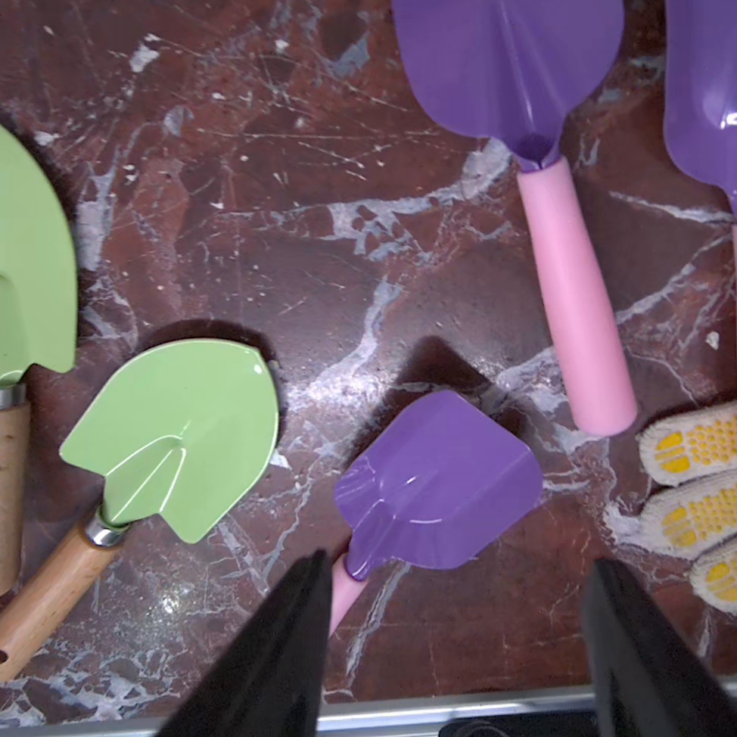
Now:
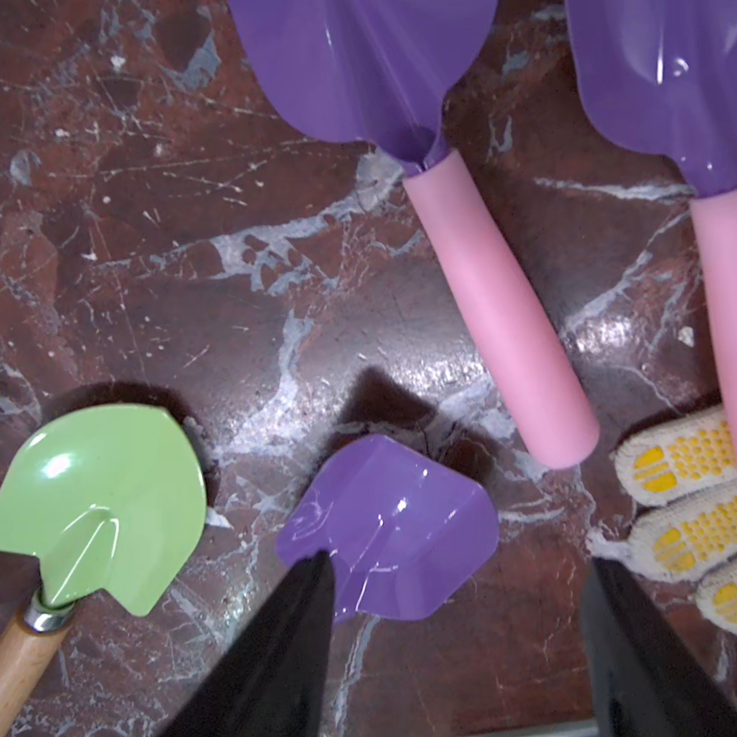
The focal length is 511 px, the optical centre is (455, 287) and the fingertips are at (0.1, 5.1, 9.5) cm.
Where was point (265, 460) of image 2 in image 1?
[334, 408]
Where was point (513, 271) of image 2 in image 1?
[592, 263]
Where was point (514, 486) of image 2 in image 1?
[548, 457]
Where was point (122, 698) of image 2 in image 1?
[147, 628]
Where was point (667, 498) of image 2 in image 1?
[680, 479]
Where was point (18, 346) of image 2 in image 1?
[131, 277]
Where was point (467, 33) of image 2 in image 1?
[591, 63]
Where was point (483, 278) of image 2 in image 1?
[569, 265]
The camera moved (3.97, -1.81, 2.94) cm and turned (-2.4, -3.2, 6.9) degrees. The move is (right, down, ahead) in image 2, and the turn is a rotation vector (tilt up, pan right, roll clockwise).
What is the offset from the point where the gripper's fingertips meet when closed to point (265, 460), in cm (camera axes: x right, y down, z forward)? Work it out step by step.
Match in image 1: (334, 408)
Lens distortion: small
Without the rotation = (334, 408) rotated by (2.4, 3.2, -6.9) degrees = (378, 396)
Disparity in x = 378 - 265 = 113 px
Pixels from centre = 378 - 455 = -77 px
Depth = (focal length * move right - pixels from centre * move ahead) / disparity = (511 * 3.97 - (-77) * 2.94) / 113 = (2028.67 - (-226.38)) / 113 = 2255.05 / 113 = 20.0 cm
Right of the camera ≈ -7.4 cm
Down from the camera ≈ 6.3 cm
From the fingertips = (right, down, depth) - fingertips = (-7.4, 6.3, 20.0) - (0.1, 5.1, 9.5) = (-7.5, 1.2, 10.5) cm
Would closing now pinch that exact spot? no
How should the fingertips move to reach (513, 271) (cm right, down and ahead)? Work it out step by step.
Match in image 1: (592, 263)
Lens distortion: small
Without the rotation = (592, 263) rotated by (2.4, 3.2, -6.9) degrees = (618, 223)
Disparity in x = 618 - 513 = 105 px
Pixels from centre = 618 - 455 = 163 px
Depth = (focal length * move right - pixels from centre * move ahead) / disparity = (511 * 3.97 - 163 * 2.94) / 105 = (2028.67 - 479.22) / 105 = 1549.45 / 105 = 14.8 cm
Right of the camera = (x - centre x) * depth / focal length = (513 - 455) * 14.8 / 511 = 1.7 cm
Down from the camera = (y - centre y) * depth / focal length = (271 - 287) * 14.8 / 511 = -0.5 cm
From the fingertips = (right, down, depth) - fingertips = (1.7, -0.5, 14.8) - (0.1, 5.1, 9.5) = (1.6, -5.6, 5.3) cm
Would closing now pinch that exact spot? no
